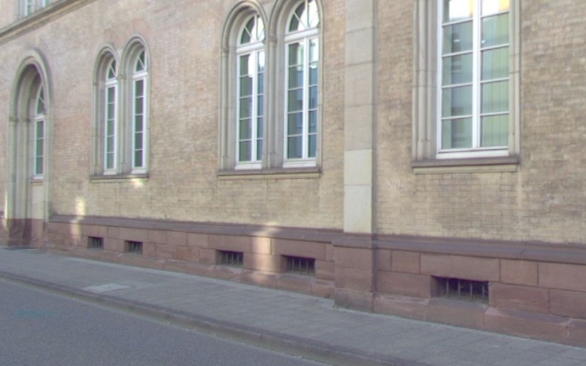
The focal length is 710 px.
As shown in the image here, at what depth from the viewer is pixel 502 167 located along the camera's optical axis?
7.25 m

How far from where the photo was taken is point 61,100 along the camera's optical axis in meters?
18.2

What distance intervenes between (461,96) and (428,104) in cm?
73

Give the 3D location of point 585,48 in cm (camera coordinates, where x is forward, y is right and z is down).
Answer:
(649, 282, -126)

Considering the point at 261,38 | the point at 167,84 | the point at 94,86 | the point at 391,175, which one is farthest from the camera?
the point at 94,86

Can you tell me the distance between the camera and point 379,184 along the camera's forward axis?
8783 mm

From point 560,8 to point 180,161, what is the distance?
8328mm

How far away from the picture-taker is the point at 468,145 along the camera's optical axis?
8.48 m

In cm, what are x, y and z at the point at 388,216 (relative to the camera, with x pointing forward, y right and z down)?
(866, 119, 40)

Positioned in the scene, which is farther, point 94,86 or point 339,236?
point 94,86

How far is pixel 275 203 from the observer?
36.3 feet

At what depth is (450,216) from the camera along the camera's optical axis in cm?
785

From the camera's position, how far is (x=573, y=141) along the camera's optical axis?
658cm

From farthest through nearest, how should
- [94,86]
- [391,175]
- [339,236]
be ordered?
[94,86], [339,236], [391,175]

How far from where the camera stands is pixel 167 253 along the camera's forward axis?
13706 mm

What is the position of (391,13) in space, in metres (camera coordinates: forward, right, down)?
(8.68, 1.22, -2.04)

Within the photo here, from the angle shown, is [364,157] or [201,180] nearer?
[364,157]

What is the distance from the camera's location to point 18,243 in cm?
2094

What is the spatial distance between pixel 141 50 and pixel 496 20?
9102 millimetres

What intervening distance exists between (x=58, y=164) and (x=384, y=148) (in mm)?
11622

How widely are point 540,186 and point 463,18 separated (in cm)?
254

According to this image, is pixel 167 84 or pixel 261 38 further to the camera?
pixel 167 84

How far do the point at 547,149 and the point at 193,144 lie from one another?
24.9 feet
